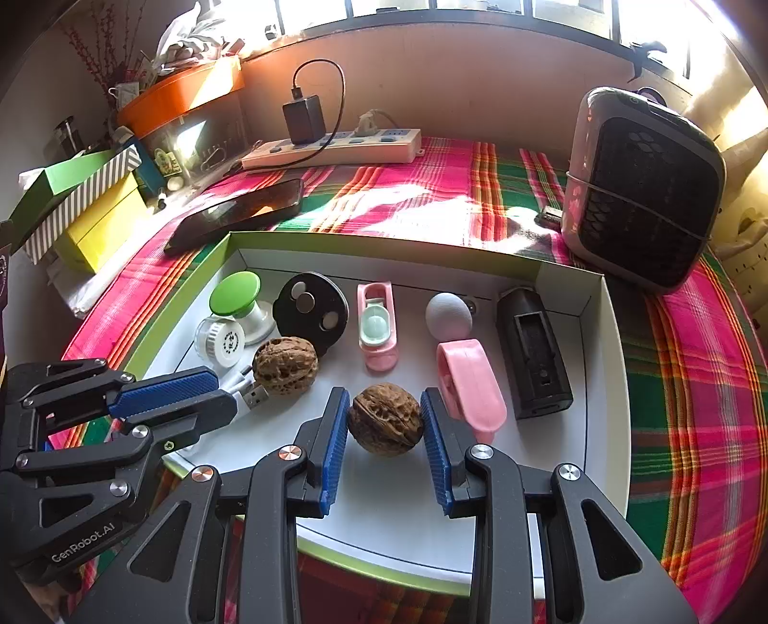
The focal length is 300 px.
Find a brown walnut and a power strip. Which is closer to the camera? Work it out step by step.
Brown walnut: at (385, 416), depth ≈ 10.5 cm
Power strip: at (396, 144), depth ≈ 29.3 cm
Comparison: 10.5 < 29.3
Closer to the camera: brown walnut
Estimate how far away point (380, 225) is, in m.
0.224
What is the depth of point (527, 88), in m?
0.284
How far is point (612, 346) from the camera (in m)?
0.102
